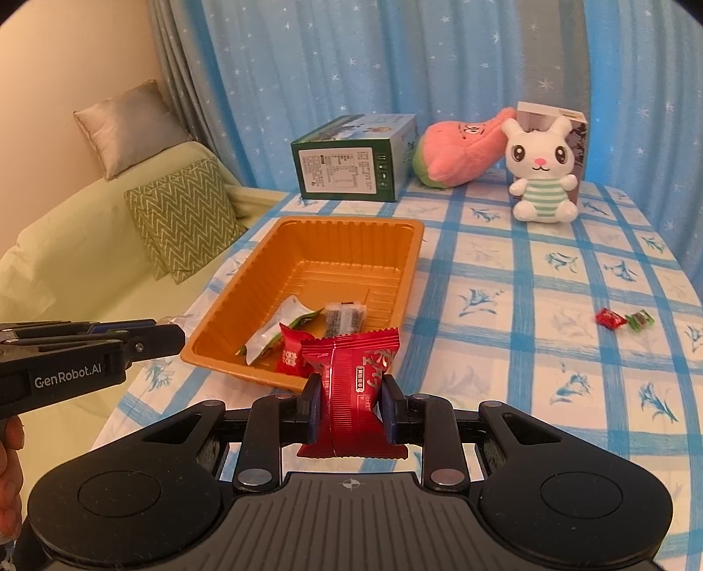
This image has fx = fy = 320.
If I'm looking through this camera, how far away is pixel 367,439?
4.8 inches
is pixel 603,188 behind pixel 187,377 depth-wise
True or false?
true
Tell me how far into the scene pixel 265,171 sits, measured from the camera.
51.6 inches
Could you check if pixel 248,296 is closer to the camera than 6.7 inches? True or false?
false
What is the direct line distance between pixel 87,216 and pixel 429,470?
53.3 inches
